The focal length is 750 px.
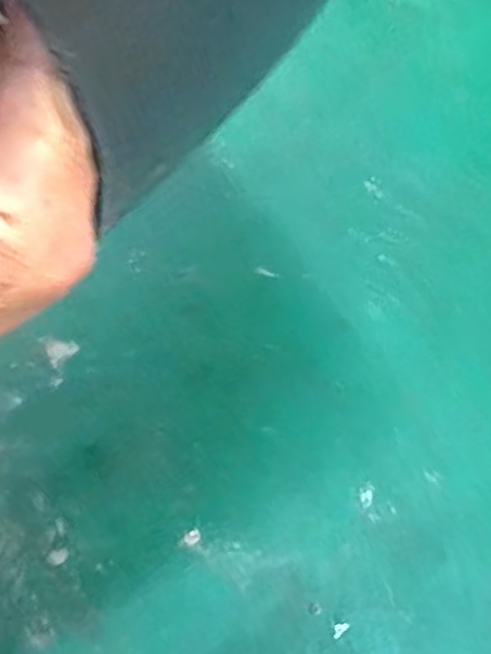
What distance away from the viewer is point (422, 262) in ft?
4.417

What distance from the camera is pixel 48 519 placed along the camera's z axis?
1.157 metres

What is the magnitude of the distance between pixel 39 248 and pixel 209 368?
1098mm

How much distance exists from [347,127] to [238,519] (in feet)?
2.454

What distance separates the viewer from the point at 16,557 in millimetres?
1125

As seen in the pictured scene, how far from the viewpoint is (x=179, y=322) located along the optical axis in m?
1.321

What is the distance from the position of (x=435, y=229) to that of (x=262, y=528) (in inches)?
24.24

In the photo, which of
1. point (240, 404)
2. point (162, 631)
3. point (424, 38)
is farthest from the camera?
point (424, 38)

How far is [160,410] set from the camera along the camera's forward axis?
4.074ft

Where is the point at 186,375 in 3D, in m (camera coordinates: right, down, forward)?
(-0.100, 0.083, 1.276)

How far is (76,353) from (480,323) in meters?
0.687

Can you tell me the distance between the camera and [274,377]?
127.0cm

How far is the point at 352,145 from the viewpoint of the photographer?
142.8cm

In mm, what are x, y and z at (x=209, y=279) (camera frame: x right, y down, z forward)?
(-64, -81, 1348)

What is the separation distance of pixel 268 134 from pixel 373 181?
20.8cm

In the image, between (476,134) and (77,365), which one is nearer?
(77,365)

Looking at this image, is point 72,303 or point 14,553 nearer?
point 14,553

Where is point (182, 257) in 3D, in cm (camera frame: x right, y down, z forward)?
(-11.3, -12.1, 136.1)

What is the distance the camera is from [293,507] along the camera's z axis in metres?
1.151

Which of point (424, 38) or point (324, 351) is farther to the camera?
point (424, 38)

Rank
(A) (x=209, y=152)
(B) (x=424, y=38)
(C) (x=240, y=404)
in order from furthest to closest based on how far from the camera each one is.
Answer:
1. (B) (x=424, y=38)
2. (A) (x=209, y=152)
3. (C) (x=240, y=404)

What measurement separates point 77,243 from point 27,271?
0.59 inches

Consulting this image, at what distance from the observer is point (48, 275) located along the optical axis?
0.191 m
